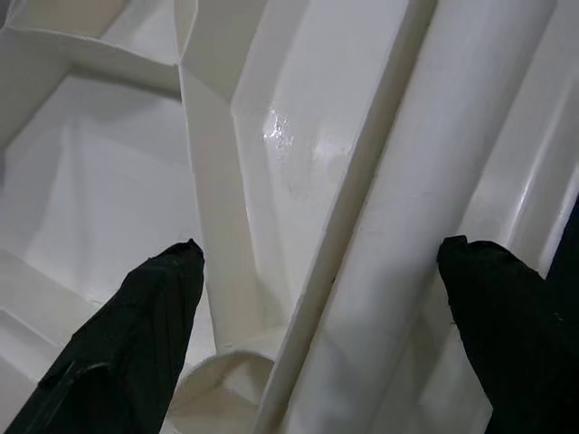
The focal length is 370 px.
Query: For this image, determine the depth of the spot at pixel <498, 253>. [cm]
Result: I'd estimate 8.3 cm.
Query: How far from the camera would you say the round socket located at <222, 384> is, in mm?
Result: I'd say 127 mm.
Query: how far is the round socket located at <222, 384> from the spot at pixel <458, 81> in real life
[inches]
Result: About 4.8 in apart.
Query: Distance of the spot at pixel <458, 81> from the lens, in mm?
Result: 100 mm.
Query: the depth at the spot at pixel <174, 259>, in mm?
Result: 90 mm from the camera.
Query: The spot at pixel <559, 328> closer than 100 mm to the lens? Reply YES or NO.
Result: YES
